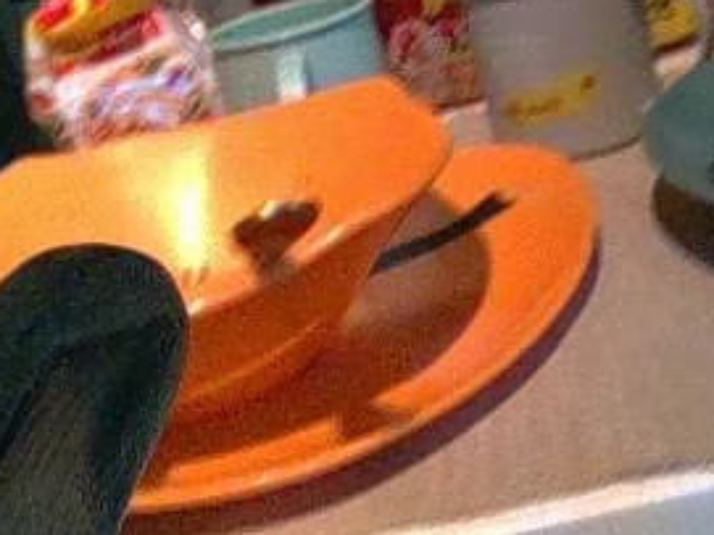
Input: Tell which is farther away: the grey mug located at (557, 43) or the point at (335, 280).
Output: the grey mug located at (557, 43)
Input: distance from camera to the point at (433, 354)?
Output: about 31.0 centimeters
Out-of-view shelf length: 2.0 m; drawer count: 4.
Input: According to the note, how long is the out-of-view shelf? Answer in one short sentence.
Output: The out-of-view shelf is 2.0 m long.
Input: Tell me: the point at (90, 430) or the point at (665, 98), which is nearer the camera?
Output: the point at (90, 430)
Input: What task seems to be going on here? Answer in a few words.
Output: Handling a bowl on a plate.
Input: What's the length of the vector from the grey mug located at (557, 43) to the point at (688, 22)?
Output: about 16.1 centimeters
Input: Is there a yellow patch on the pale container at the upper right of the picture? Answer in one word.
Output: Yes
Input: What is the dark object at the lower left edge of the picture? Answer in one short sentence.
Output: It is a black finger of the gripper.
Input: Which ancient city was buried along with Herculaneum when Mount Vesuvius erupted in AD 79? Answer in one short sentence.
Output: The city of Pompeii was buried by the eruption.
